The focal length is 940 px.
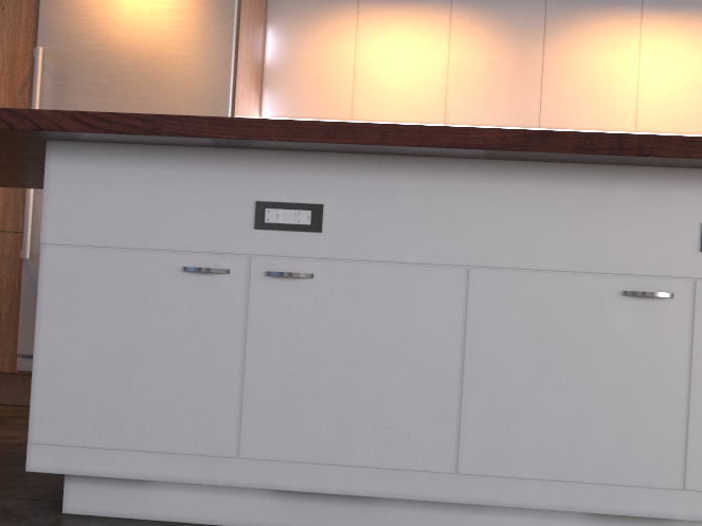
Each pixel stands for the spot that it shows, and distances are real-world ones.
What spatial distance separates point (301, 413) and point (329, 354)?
0.51 feet

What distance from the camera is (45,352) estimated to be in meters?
2.28

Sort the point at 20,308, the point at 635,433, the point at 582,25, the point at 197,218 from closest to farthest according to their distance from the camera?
the point at 635,433
the point at 197,218
the point at 20,308
the point at 582,25

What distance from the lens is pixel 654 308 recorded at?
2127 mm

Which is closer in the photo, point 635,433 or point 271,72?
point 635,433

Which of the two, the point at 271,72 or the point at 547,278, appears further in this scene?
the point at 271,72

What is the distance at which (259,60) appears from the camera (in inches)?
194

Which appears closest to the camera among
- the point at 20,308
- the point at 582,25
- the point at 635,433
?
the point at 635,433

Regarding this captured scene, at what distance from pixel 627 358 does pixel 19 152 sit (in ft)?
5.44

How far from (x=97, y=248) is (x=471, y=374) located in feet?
3.10

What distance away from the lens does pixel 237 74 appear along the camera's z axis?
14.6 ft

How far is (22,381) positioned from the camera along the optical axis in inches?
178

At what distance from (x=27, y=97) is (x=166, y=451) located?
9.37 ft

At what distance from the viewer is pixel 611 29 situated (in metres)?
4.81

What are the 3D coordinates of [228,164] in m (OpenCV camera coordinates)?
(-0.29, -0.23, 2.26)

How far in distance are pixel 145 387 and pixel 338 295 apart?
20.2 inches

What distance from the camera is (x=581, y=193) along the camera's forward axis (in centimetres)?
216

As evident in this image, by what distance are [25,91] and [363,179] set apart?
9.48 feet

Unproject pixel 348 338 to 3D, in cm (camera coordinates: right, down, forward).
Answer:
(0, 18, 220)

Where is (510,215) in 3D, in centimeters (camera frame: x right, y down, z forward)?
(37, -11, 218)

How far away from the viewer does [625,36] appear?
480 centimetres

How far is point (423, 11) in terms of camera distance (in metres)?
4.93

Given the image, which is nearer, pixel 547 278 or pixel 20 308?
pixel 547 278
